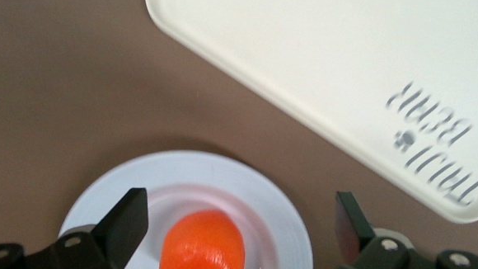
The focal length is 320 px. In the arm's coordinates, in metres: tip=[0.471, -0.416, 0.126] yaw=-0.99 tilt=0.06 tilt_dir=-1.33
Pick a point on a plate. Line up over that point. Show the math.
Plate: at (281, 212)
Going straight down, the gripper lands at: (243, 141)
Offset right in the picture ≈ 0.032 m
Offset up in the picture ≈ -0.061 m
Picture right, in the arm's axes = (cos(yaw), sin(yaw)) = (cos(-0.99), sin(-0.99)) = (0.549, -0.836)
Picture up, in the arm's axes = (-sin(yaw), cos(yaw)) = (0.836, 0.549)
Move = offset right × picture right + offset up × picture up = 0.032 × (0.549, -0.836) + (-0.061) × (0.836, 0.549) = (-0.033, -0.060) m
Target = tip + move = (0.471, -0.416) + (-0.033, -0.060) = (0.438, -0.476) m
Length of the move = √((-0.033)² + (-0.060)²) = 0.068 m
Lined up to begin with (within 0.02 m)? 0.068 ≥ 0.02, so no
